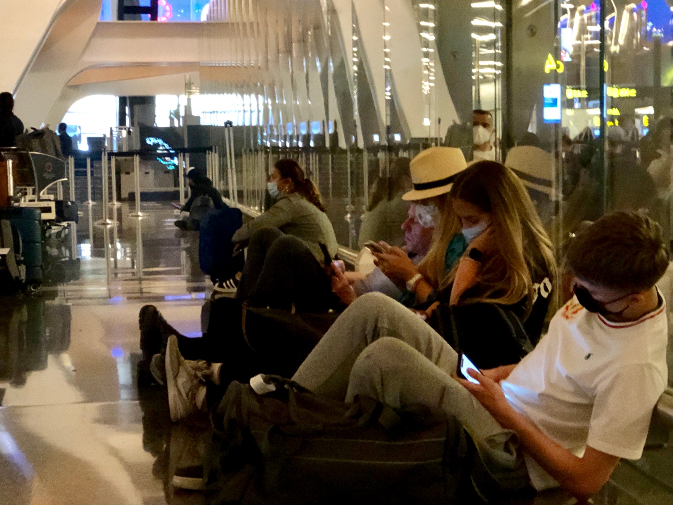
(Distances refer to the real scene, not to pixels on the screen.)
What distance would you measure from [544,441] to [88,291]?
5.29 metres

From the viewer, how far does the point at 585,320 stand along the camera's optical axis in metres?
2.00

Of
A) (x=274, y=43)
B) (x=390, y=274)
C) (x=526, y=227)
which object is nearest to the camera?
(x=526, y=227)

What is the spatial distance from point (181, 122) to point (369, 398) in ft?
83.5

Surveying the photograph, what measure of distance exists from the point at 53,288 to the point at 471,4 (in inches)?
163

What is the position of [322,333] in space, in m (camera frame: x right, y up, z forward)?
(-0.06, -0.33, 3.33)

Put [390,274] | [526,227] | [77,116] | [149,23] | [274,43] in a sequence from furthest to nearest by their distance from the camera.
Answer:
[77,116]
[149,23]
[274,43]
[390,274]
[526,227]

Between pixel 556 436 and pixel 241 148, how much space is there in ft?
36.7

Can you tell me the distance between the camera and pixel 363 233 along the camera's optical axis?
5.73 m

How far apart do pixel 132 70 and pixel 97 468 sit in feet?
104

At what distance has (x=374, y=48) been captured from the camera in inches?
228

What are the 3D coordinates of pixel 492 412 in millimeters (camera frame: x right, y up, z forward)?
(406, -418, 2145)

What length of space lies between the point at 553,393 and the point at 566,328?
165 millimetres

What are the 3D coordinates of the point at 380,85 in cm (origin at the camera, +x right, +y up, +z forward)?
(30, 116, 569)

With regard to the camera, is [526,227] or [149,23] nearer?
[526,227]

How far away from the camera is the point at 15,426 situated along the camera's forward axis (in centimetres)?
322

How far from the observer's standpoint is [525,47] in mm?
4402

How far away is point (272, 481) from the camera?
2.17 metres

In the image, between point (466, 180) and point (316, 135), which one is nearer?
point (466, 180)

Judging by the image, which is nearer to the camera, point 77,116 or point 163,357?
point 163,357

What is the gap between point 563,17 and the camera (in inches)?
153

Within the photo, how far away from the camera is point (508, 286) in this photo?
262 centimetres

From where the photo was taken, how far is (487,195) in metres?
2.76
